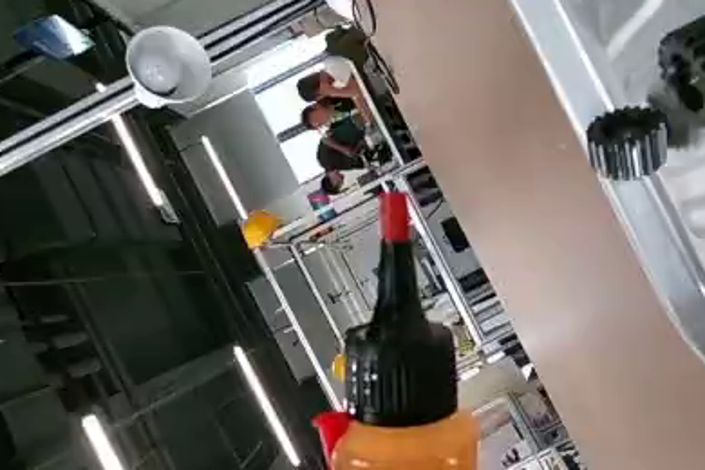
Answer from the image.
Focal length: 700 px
- 10 mm of clearance, enough for the small dark toothed gear at (624, 136)?
- Nope.
- The bottle or the small dark toothed gear at (624, 136): which one is farther away from the camera?
- Farther: the small dark toothed gear
- Tell me how far it is between the bottle at (404, 447) and the small dark toothed gear at (624, 136). Measure in millimeters.
- About 112 mm.
